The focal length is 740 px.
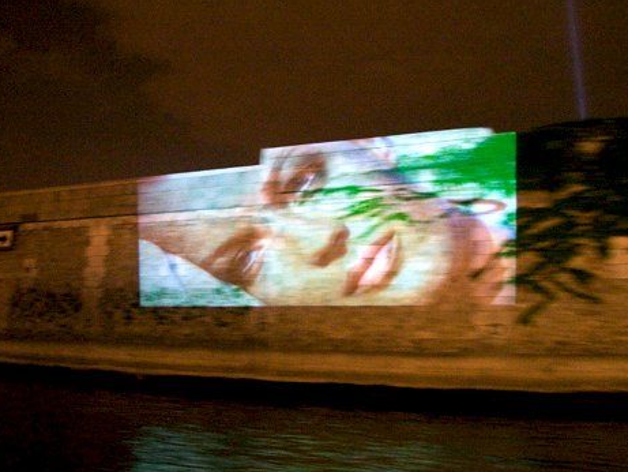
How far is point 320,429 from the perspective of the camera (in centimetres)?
1039

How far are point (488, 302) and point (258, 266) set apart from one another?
550 centimetres

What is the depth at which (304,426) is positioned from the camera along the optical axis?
10.7 meters

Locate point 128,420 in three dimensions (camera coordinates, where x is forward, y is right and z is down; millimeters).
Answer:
(11154, -2747, 2735)

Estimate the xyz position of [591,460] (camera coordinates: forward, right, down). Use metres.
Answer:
(7.87, 2.93, 2.36)

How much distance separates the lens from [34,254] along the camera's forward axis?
2131 centimetres

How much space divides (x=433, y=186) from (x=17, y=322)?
1326cm

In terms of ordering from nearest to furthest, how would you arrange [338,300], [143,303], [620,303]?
1. [620,303]
2. [338,300]
3. [143,303]

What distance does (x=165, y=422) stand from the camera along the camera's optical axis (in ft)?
36.3

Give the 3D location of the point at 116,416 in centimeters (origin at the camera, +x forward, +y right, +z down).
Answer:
(1161, -305, 278)

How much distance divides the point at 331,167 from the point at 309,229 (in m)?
1.46

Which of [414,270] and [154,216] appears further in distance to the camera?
[154,216]

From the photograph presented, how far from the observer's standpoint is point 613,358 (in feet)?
41.1

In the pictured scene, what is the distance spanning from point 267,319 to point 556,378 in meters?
6.39

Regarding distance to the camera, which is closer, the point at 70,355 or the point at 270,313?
the point at 270,313

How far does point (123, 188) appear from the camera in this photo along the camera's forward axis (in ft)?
63.8

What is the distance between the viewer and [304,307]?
52.8 feet

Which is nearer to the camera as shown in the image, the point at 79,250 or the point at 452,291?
the point at 452,291

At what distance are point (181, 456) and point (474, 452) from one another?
3.26 metres

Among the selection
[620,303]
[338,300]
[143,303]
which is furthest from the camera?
[143,303]

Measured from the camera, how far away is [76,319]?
65.4ft

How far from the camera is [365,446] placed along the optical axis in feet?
28.9

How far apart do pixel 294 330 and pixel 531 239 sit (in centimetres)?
543
